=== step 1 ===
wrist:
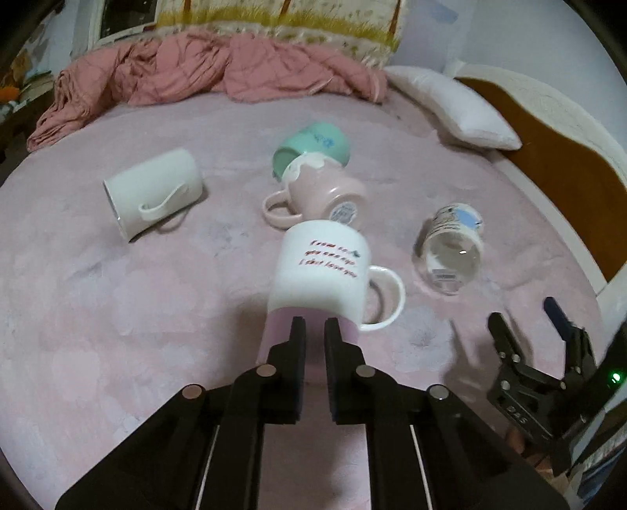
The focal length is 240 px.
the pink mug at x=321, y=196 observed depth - 232 mm.
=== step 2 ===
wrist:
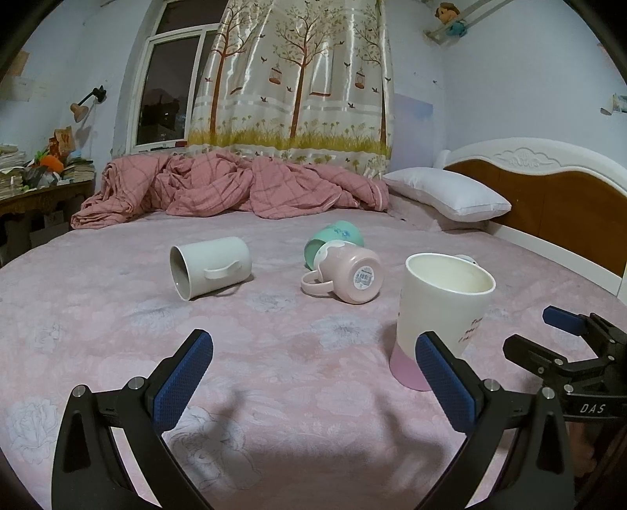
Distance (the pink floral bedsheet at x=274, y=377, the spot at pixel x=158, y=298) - 213 mm.
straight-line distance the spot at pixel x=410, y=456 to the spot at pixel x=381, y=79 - 1587 mm.
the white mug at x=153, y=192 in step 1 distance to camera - 201 mm.
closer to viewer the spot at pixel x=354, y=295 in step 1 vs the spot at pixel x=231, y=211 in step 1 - The spot at pixel x=354, y=295 in step 1.
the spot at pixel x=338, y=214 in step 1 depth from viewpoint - 248 mm.
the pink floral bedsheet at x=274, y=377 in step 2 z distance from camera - 184 mm.
